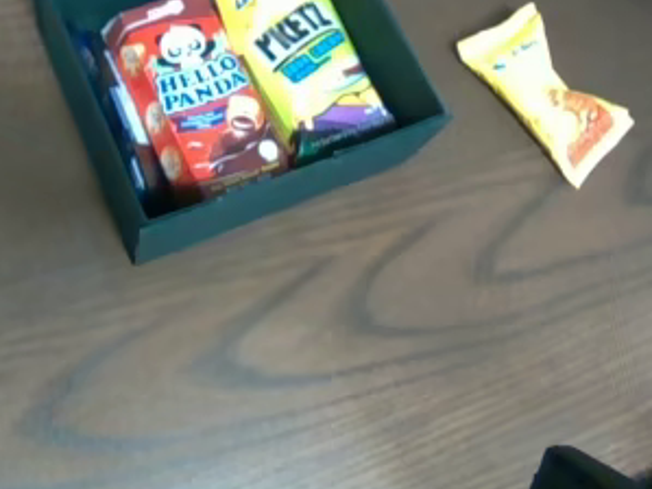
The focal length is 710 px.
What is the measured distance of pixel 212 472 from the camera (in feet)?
1.367

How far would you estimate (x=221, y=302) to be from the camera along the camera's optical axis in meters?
0.446

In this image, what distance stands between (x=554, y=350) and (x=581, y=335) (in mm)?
23

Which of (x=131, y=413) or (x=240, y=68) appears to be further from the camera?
(x=240, y=68)

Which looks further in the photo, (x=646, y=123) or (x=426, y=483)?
(x=646, y=123)

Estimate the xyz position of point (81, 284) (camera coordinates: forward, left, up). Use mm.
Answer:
(423, 152, -25)

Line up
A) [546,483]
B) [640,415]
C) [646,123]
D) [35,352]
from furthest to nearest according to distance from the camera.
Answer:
[646,123]
[640,415]
[35,352]
[546,483]

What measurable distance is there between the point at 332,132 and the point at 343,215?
0.193ft

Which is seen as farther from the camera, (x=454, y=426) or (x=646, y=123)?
(x=646, y=123)

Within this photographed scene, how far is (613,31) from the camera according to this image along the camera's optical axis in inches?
23.46

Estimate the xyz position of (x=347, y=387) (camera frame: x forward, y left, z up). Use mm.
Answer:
(455, -11, -89)

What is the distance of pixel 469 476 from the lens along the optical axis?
46.3 centimetres

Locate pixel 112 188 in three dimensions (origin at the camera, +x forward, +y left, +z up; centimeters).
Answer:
(40.7, 12.7, 3.3)

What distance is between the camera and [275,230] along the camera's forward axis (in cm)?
47.0

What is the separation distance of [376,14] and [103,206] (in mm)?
214

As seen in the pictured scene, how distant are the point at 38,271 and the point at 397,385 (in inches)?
9.34

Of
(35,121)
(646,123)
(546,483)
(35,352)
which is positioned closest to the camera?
(546,483)

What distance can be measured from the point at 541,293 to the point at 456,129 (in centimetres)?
12.7

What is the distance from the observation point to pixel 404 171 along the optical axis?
1.669 feet

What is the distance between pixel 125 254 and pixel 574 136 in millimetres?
325

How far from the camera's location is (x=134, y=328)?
42.6 centimetres

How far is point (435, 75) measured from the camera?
539 mm

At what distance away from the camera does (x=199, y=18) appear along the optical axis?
0.445 meters
